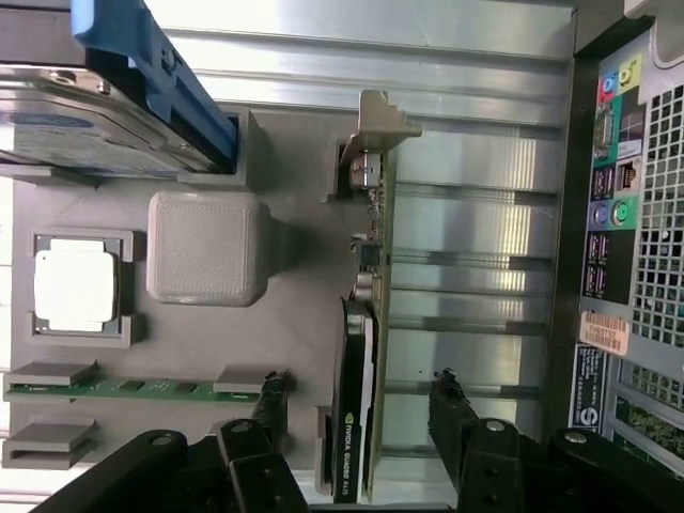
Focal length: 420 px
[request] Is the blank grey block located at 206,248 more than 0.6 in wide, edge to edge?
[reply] yes
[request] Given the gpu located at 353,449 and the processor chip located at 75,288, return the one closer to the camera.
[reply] Closer: the gpu
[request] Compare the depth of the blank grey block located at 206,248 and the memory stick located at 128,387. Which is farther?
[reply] The memory stick is further away.
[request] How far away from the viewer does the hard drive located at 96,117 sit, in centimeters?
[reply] Roughly 12.2 cm.
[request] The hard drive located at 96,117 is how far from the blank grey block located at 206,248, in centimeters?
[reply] The distance is about 5.8 cm.
